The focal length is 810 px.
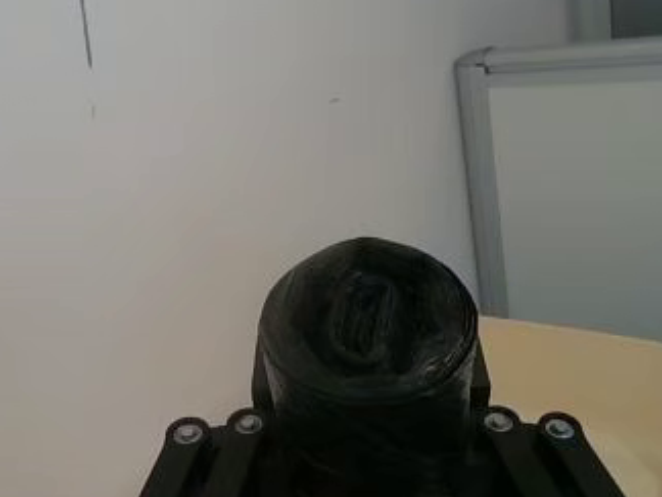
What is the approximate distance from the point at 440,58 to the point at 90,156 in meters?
0.360

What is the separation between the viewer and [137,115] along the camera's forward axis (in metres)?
0.441

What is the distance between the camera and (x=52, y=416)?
1.431 feet

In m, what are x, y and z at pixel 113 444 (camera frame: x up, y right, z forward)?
(-0.117, -0.129, 0.475)

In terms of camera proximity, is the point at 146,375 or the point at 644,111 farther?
the point at 644,111

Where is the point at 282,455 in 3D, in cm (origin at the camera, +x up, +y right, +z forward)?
(-4.0, -0.9, 15.5)

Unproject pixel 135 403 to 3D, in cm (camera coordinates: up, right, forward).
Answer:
(-9.3, -11.7, 48.1)

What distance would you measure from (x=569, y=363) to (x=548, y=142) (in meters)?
0.223

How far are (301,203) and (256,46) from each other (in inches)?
4.53

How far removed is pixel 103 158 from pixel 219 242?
10.5 centimetres

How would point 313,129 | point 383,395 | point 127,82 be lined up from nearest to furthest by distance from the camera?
point 383,395 → point 127,82 → point 313,129

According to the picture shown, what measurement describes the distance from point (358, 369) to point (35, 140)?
30.0 cm

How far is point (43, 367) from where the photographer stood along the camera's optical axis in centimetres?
42.5

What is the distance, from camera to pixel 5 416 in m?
0.413

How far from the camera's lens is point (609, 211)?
2.342 ft

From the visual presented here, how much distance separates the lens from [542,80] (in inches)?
27.45

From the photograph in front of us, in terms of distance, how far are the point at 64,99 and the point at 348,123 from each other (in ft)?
0.797

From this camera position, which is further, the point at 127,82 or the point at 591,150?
the point at 591,150

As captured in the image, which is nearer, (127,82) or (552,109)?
(127,82)

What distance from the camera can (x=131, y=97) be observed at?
0.437 m

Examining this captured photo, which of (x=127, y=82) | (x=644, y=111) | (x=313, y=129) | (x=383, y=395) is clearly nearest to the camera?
(x=383, y=395)

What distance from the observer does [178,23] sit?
17.91 inches

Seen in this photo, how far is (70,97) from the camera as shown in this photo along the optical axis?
406 millimetres
